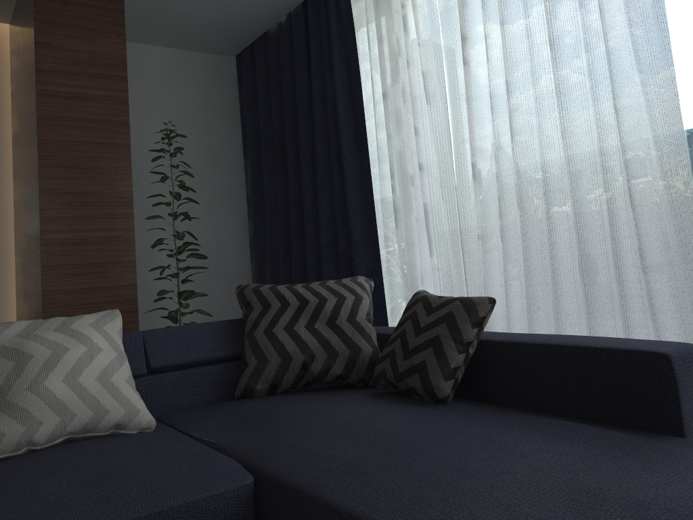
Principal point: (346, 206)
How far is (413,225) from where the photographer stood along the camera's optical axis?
3.28 meters

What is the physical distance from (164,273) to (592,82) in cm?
315

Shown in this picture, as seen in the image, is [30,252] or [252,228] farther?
[252,228]

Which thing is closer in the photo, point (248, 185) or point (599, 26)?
point (599, 26)

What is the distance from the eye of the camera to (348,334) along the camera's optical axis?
2.32m

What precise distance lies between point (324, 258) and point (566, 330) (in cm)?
167

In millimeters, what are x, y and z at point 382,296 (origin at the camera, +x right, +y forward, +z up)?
(202, 3394, -512)

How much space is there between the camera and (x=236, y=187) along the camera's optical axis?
4.71 meters

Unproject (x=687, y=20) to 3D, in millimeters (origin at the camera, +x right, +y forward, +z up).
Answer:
(1238, 2172, 675)

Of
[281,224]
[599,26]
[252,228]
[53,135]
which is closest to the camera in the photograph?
[599,26]

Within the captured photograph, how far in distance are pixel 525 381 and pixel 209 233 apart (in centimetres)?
314

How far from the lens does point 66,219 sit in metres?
3.01

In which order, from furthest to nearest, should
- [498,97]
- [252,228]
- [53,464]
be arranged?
[252,228] > [498,97] > [53,464]

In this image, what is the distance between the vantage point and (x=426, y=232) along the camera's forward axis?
125 inches

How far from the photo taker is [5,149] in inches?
155

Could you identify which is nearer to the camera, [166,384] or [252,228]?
[166,384]

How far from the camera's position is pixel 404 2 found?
3.23 meters

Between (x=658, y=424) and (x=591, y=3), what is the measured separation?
1622mm

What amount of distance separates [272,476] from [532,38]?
2.05 m

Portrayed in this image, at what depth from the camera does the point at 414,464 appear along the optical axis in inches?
52.6

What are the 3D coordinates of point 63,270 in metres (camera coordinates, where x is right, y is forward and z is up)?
(-1.41, 2.97, -0.32)

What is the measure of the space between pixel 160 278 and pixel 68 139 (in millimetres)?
1152

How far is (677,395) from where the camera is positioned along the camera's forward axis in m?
1.47
